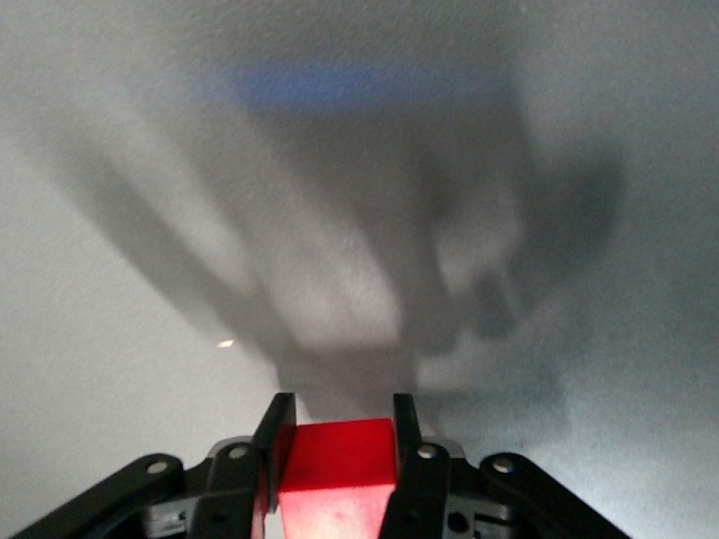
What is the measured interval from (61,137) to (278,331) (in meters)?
0.08

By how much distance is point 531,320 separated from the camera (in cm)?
13.9

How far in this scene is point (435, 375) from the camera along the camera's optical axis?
0.15 metres

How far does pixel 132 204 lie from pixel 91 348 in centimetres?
6.3

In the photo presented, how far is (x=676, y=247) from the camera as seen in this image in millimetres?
122

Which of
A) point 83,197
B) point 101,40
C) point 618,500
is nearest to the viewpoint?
point 101,40

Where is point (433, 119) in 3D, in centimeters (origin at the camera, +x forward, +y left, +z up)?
(10.2, -1.7, 3.6)

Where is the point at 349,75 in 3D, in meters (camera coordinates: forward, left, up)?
(0.096, 0.003, 0.043)

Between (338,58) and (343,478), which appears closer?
(338,58)

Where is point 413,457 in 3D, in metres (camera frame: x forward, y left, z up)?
(0.114, -0.014, -0.049)

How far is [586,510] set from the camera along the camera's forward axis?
0.301 ft

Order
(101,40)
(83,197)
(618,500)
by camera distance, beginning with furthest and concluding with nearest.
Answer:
(618,500) > (83,197) > (101,40)

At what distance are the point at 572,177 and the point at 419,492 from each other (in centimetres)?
8.4

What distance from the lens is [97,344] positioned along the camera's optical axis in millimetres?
147

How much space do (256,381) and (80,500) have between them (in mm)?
66

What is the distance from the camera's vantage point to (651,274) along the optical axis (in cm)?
12.8

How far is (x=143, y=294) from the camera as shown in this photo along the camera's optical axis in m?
0.13

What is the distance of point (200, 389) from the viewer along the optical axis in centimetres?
16.0

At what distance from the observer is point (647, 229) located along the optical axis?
0.12m

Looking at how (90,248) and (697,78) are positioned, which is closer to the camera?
(697,78)

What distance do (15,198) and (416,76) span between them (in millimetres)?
108

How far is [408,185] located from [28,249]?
0.360 ft
